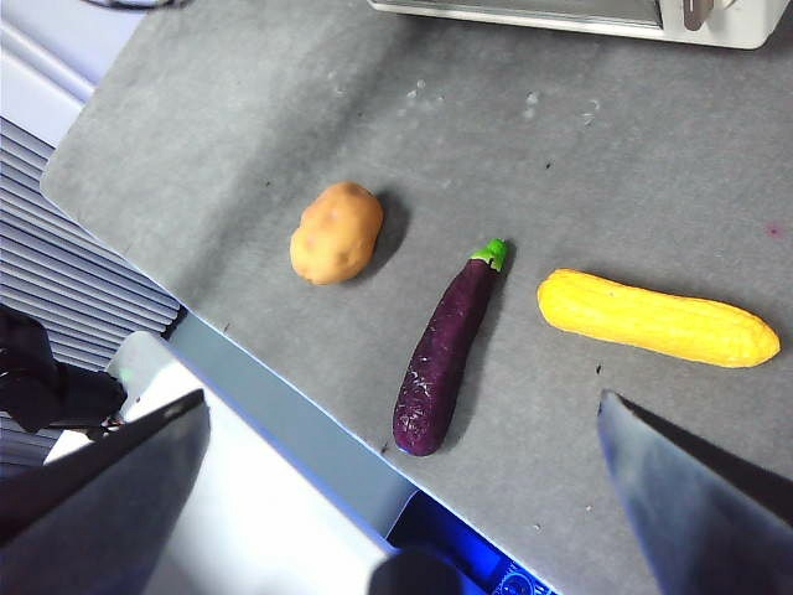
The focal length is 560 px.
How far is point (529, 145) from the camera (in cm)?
44.5
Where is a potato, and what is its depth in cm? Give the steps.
Position in the image: (331, 247)
Edges: (313, 283), (360, 186)
Apparent span = √((360 − 313)² + (283 − 186)²) = 108 px
Physical span ≈ 9.0 cm
Depth = focal length × physical span / apparent span = 560 × 9.0 / 108 = 46.7 cm
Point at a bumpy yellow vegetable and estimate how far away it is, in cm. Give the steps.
Position in the image: (695, 329)
Edges: (651, 350), (664, 294)
Apparent span = √((664 − 651)² + (350 − 294)²) = 57 px
Physical span ≈ 3.3 cm
Depth = focal length × physical span / apparent span = 560 × 3.3 / 57 = 32.4 cm
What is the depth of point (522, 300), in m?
0.400
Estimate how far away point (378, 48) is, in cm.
57.8
